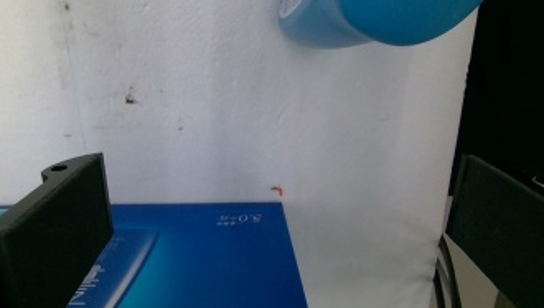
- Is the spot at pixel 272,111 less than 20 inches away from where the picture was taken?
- yes
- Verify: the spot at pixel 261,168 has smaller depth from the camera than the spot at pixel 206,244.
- no
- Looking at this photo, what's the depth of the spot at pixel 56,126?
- approximately 10.4 inches
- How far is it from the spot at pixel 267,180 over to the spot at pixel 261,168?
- approximately 0.5 inches
